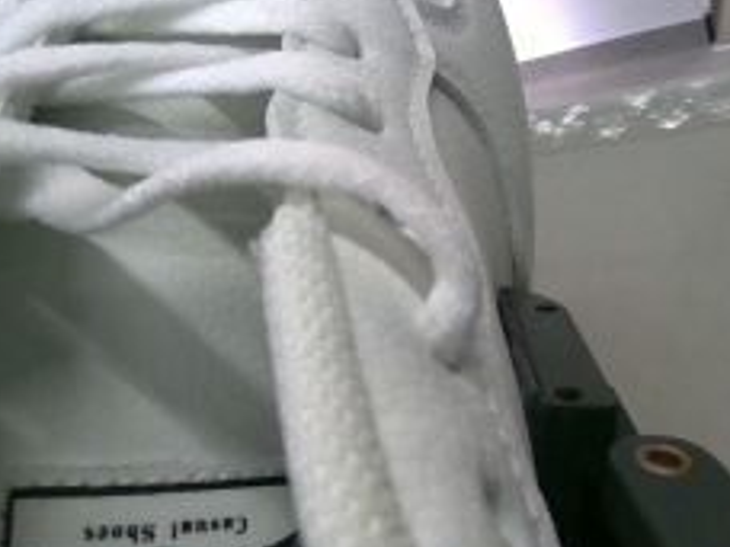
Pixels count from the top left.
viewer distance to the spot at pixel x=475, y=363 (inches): 2.8
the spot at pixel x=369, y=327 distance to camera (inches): 2.6
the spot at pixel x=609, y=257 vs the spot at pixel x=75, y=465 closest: spot at pixel x=75, y=465
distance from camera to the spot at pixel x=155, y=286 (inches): 3.8
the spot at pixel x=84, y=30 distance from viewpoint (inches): 3.8
